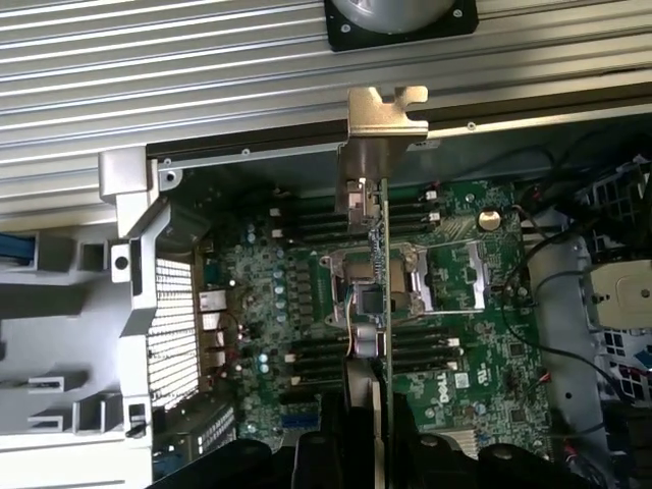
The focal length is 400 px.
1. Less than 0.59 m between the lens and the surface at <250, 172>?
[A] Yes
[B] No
A
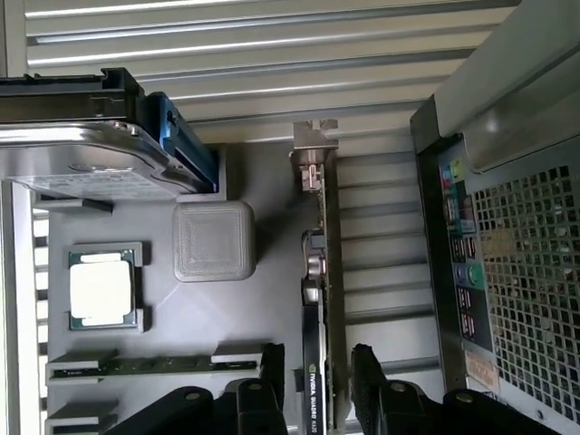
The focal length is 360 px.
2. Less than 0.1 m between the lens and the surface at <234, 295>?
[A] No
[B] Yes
A
